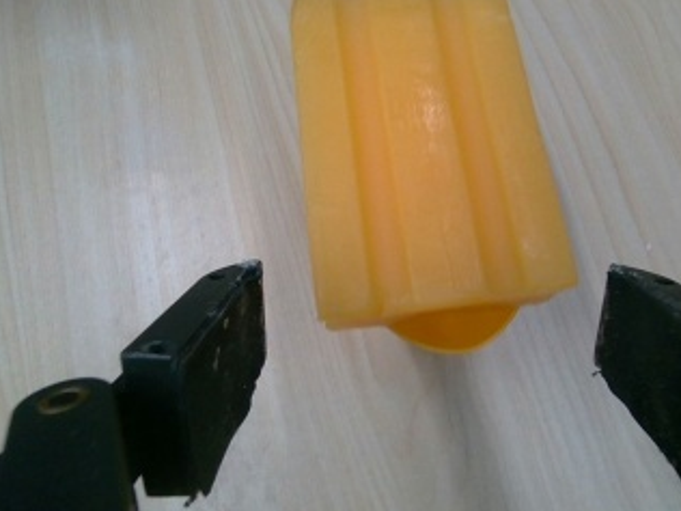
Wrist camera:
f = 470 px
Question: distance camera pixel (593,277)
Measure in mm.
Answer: 206 millimetres.

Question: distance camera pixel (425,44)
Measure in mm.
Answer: 145 millimetres.

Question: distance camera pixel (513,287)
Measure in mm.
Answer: 123 millimetres.

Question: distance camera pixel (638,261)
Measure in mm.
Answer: 207 millimetres.

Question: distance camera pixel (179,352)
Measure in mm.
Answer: 67 millimetres.

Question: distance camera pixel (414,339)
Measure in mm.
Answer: 148 millimetres.

